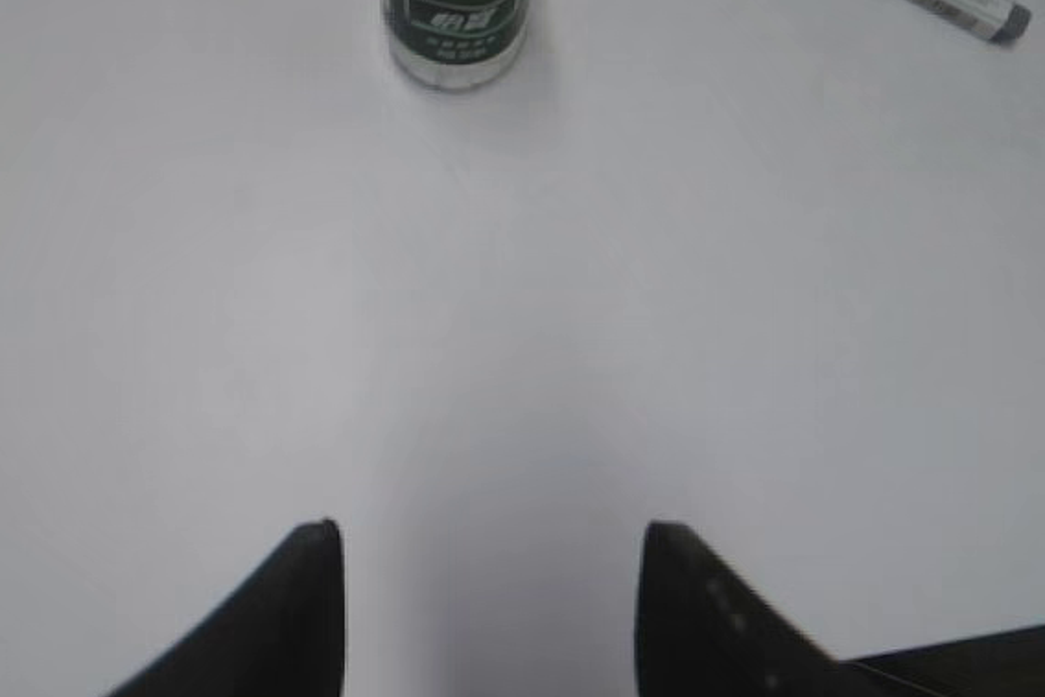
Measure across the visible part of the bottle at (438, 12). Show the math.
True size ≈ 5.3 cm
Opposite edges: (386, 12), (526, 12)
Size in the image = 526 - 386 = 140 px
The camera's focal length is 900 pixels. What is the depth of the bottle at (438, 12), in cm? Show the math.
Distance = focal length × true size / size in the image = 900 × 5.3 / 140 = 34.1 cm
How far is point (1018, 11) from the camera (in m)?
0.39
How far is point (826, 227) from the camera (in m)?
0.37
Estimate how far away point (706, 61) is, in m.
0.39
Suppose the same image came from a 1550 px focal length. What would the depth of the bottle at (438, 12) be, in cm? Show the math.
Distance = focal length × true size / size in the image = 1550 × 5.3 / 140 = 58.7 cm
